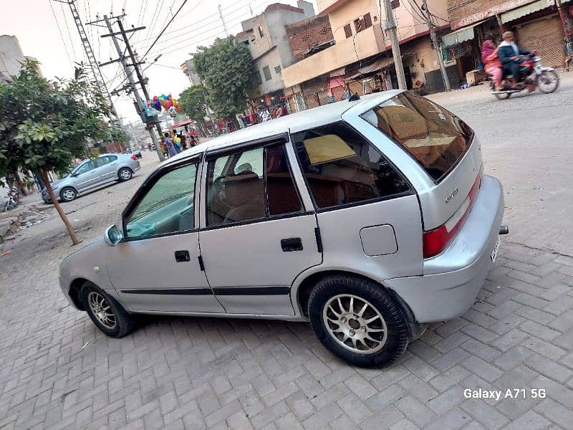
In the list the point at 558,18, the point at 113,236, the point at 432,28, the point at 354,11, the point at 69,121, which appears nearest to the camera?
the point at 113,236

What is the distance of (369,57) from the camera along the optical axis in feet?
86.8

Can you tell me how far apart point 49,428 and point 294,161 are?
2758 millimetres

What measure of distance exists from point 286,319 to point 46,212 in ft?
57.8

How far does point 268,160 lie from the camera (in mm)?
2779

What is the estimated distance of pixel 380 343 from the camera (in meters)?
2.59

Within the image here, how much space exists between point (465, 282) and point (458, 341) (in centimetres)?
65

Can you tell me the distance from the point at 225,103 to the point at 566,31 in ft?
101

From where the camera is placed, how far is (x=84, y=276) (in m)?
4.02

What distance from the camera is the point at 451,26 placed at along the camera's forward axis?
21.9 m

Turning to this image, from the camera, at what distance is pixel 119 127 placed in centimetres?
1018

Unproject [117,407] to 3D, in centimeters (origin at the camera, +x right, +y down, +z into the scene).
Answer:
(-129, 147, 310)

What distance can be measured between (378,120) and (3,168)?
27.7 ft

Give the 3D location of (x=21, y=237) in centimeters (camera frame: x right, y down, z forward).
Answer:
(-840, 72, 1288)

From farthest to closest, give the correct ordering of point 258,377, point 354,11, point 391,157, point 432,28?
point 354,11
point 432,28
point 258,377
point 391,157

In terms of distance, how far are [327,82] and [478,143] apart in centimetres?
2949

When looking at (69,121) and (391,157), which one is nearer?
(391,157)

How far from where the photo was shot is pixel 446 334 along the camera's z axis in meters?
2.85

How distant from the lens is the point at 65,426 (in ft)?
10.0

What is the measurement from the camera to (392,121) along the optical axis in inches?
106

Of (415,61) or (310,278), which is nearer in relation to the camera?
(310,278)

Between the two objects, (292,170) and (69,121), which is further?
(69,121)

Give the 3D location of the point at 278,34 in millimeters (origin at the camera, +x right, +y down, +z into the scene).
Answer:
(-660, -15819, 35625)
